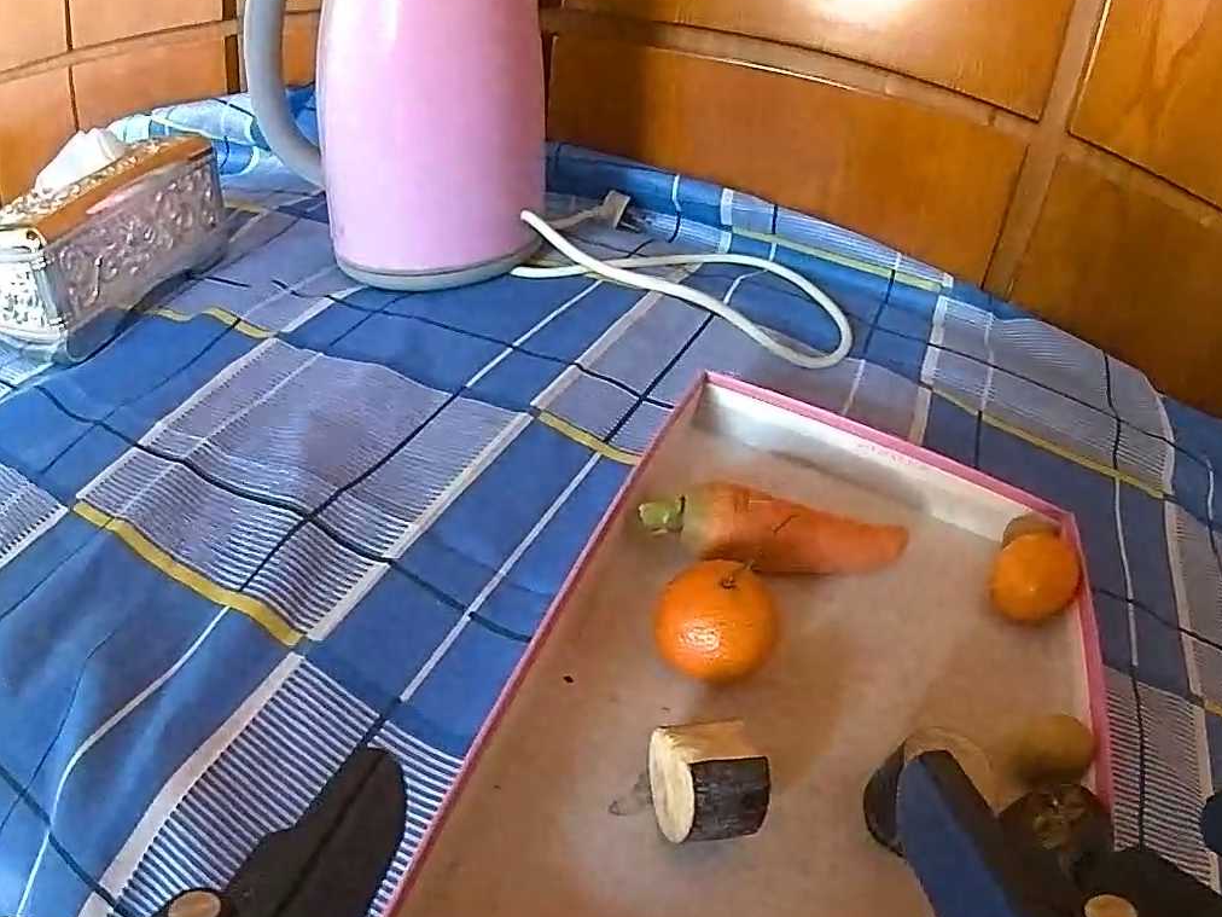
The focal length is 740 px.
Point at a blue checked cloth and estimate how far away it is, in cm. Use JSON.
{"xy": [102, 614], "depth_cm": 22.1}
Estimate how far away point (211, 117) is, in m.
0.57
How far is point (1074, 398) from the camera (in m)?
0.42
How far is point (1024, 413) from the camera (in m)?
0.40
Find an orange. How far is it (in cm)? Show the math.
Position in the image: (713, 614)
Opposite edges: (653, 621), (777, 621)
Apparent size = 777 - 653 = 124 px
Physical size: about 3.8 cm
Depth = focal length * physical size / apparent size = 740 * 3.8 / 124 = 22.7 cm
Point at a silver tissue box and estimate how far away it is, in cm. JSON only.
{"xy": [62, 265], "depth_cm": 30.8}
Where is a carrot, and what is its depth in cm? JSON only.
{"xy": [726, 521], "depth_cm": 25.6}
